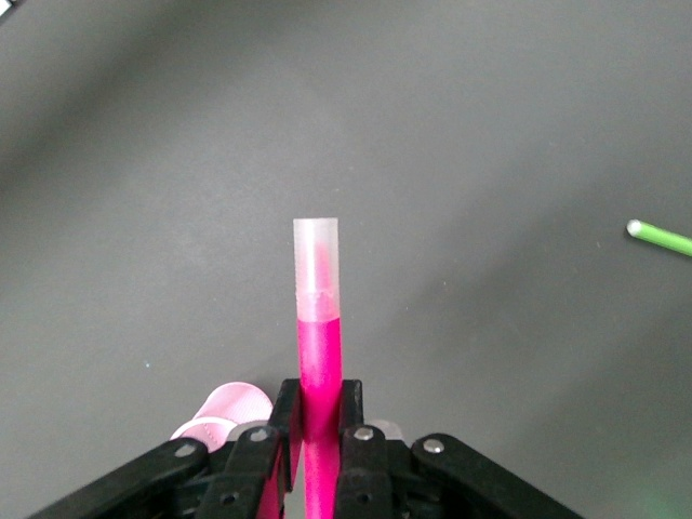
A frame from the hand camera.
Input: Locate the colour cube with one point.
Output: This image doesn't seem to have a colour cube in it.
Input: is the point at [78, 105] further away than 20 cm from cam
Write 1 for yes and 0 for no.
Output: 1
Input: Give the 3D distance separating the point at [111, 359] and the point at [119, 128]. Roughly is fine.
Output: About 26 cm.
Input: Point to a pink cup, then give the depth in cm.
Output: [222, 406], 42 cm
